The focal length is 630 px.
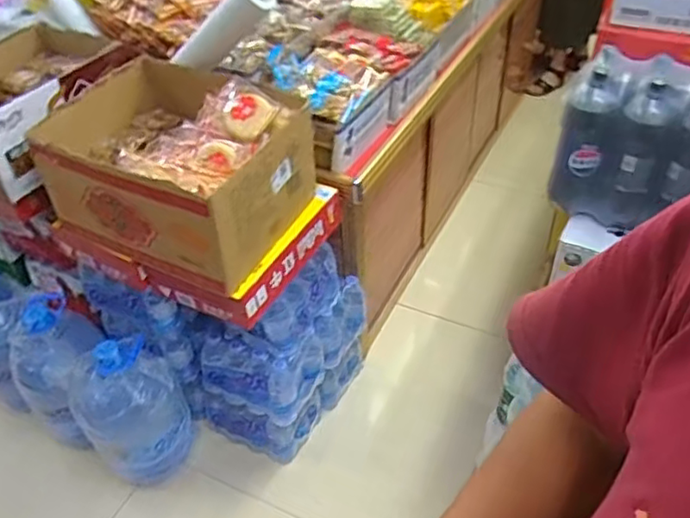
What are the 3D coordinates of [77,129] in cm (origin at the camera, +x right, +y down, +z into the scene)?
(-54.9, -26.6, 129.3)

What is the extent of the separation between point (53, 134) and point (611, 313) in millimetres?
1211

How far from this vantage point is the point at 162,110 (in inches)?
55.19

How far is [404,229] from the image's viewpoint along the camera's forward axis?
202.6 cm

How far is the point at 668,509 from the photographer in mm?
239

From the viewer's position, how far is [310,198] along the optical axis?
4.589ft

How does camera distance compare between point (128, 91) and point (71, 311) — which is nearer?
point (128, 91)

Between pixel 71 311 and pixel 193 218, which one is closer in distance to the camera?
pixel 193 218

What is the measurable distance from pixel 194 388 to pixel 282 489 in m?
0.35

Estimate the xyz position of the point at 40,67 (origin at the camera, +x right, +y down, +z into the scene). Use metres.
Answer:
(-0.709, -0.445, 1.467)

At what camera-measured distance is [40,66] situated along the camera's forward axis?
1.47m

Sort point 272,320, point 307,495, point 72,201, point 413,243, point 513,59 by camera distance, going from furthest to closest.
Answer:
1. point 513,59
2. point 413,243
3. point 307,495
4. point 272,320
5. point 72,201

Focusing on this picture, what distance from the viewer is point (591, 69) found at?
1.16 m

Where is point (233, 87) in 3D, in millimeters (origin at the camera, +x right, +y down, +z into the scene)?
(-225, -345, 1270)

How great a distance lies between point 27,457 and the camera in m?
1.66

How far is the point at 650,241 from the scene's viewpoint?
0.31 meters

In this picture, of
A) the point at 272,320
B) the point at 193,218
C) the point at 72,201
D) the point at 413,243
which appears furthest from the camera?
the point at 413,243

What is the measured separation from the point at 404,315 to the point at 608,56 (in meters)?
1.02

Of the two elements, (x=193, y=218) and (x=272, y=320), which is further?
(x=272, y=320)

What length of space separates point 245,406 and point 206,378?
0.390ft

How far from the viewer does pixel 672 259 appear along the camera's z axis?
29.9cm

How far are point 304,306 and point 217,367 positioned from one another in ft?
0.90

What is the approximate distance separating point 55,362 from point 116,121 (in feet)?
1.90
